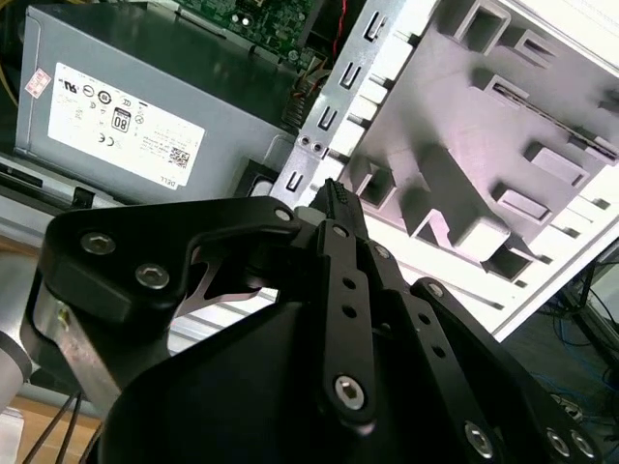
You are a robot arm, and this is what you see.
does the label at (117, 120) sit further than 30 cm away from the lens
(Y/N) N
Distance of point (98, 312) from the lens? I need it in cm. ~7.1 cm
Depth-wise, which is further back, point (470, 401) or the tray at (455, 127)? the tray at (455, 127)
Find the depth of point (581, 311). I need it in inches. ~43.5 in
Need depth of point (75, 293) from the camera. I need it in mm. ~71 mm
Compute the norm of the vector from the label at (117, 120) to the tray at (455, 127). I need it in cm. ~27.8 cm
